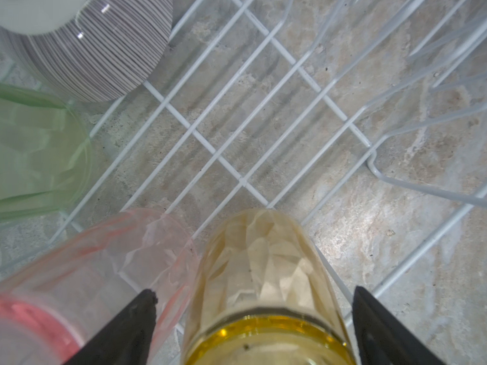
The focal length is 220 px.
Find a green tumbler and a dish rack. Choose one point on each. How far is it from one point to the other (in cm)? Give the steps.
Green tumbler: pixel (17, 140), depth ~ 11.2 cm
Dish rack: pixel (447, 44), depth ~ 16.7 cm
Gap across the image ~ 28.3 cm
Depth gap = 16.7 - 11.2 = 5.5 cm
Total distance = sqrt(gap across the image**2 + depth gap**2) = sqrt(28.3**2 + 5.5**2) = 28.8 cm
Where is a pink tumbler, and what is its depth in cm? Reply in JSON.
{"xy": [34, 318], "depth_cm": 7.2}
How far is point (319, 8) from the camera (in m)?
0.168
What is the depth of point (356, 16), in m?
0.168
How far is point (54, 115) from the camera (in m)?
0.137
